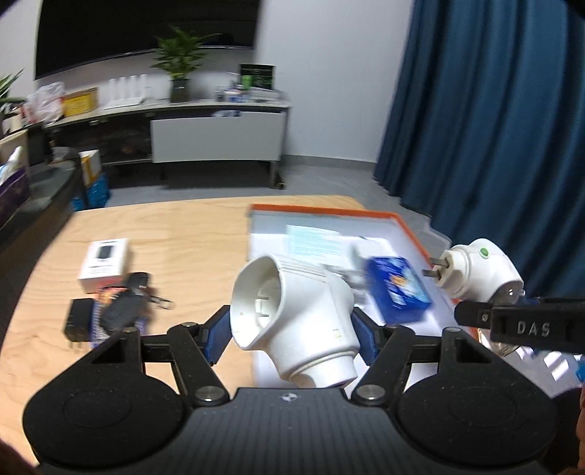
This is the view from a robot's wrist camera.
What distance is there between point x=420, y=353 and point x=227, y=105 in metres? 1.29m
Work out how far point x=283, y=54 is from the camera's viewpoint. Give it in metres. 1.28m
How do point x=227, y=105 and point x=314, y=97 compare, which is closer to the camera? Point x=227, y=105
Which one is closer to the lens, point x=358, y=40 or point x=420, y=353, in this image? Point x=420, y=353
Checking: how far is point x=322, y=27 from my camera right now in metres? 1.20m
I'd like the distance from the camera to point x=266, y=41. Give it in metres. 1.21m
Tell me the distance between point x=314, y=97 and point x=358, y=40. Give it in metres. 0.49m
Please give distance of point x=322, y=27 from point x=266, y=41. Give it in metres. 0.35m
